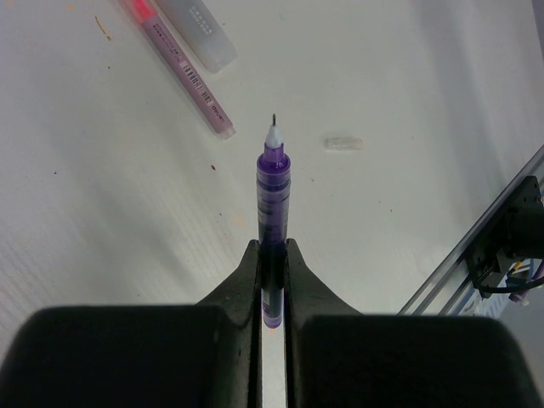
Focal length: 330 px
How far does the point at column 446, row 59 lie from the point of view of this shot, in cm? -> 36.2 cm
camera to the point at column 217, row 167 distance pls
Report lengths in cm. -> 21.9 cm
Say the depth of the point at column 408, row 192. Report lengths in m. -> 0.329 m
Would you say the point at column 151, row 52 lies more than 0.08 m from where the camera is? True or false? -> true
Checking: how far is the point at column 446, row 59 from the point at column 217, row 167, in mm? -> 299 mm
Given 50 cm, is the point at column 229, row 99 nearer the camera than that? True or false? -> true
